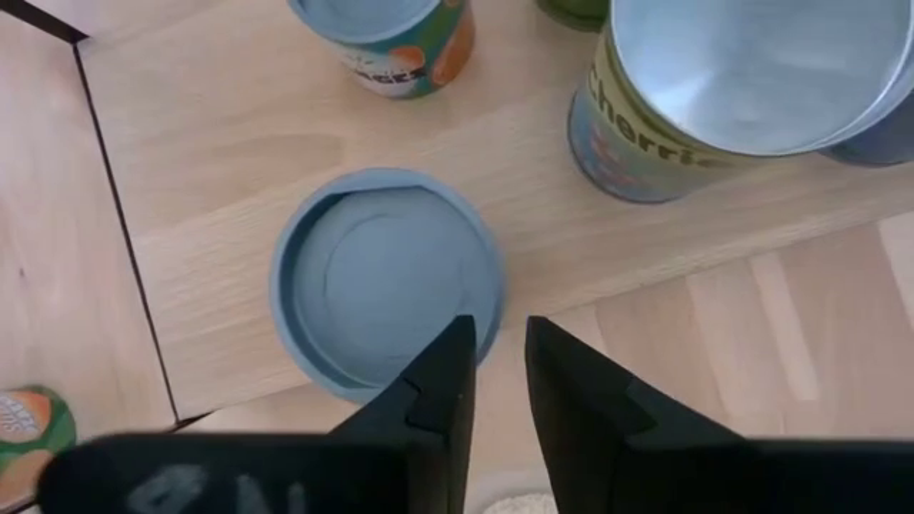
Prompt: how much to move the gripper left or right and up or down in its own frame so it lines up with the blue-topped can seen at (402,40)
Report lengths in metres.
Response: left: 0.029, then up: 0.069

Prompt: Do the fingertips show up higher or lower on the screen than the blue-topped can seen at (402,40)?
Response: lower

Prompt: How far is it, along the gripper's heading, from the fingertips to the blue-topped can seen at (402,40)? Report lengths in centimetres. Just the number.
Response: 8.1

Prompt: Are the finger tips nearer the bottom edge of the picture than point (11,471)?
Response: no

